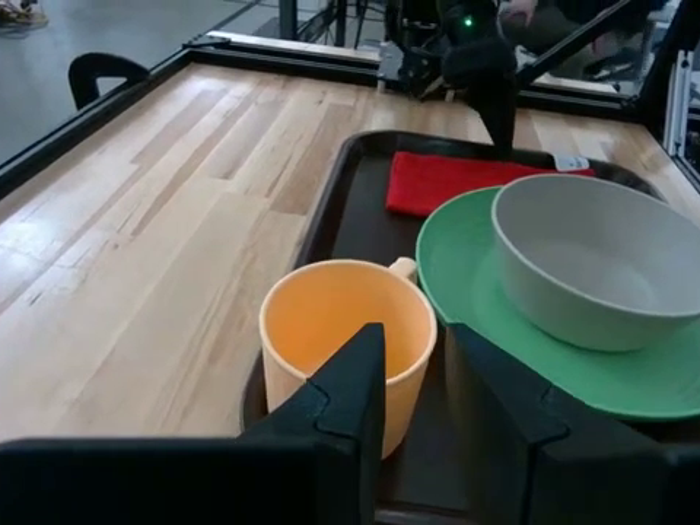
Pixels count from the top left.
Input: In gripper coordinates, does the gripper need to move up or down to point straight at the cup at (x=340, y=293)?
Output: Down.
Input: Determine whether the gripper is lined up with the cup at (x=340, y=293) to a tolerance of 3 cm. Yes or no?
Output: No.
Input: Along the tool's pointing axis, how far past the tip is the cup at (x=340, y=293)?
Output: Approx. 15.0 cm.
